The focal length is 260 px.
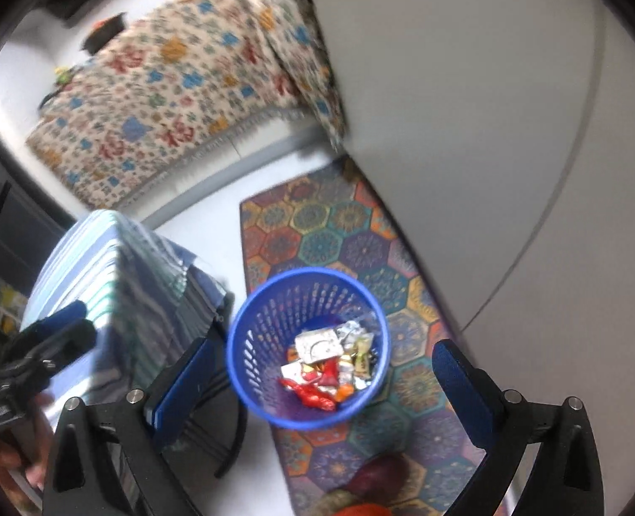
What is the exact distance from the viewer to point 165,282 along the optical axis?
0.442m

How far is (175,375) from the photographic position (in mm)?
73

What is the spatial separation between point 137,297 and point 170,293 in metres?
0.126

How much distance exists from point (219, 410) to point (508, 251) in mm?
724

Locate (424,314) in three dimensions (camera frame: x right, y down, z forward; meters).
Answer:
(0.253, 0.133, 0.562)

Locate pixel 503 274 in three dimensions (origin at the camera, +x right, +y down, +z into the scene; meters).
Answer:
(0.187, 0.015, 0.211)

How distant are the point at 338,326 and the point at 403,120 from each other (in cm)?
41.4

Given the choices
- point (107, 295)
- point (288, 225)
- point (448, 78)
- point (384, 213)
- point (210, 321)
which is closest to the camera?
point (448, 78)

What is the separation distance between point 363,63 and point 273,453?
32.01 inches

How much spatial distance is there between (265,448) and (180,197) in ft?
3.283

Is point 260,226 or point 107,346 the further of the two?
point 260,226

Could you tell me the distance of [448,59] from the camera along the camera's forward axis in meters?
0.147

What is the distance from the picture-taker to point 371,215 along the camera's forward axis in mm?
758

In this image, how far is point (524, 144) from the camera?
12.1 centimetres

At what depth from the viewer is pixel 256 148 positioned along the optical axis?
3.050 ft

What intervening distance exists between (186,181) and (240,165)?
23.7 centimetres

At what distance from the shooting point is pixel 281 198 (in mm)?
905

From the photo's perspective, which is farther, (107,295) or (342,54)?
(342,54)

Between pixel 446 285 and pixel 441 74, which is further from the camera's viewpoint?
pixel 446 285

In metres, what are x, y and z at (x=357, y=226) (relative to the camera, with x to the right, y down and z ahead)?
(0.116, -0.093, 0.749)

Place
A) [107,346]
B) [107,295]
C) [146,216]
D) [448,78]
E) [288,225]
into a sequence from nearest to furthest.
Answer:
[448,78], [107,346], [107,295], [288,225], [146,216]

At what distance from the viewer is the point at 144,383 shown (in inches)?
11.14

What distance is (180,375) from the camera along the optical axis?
0.242 feet
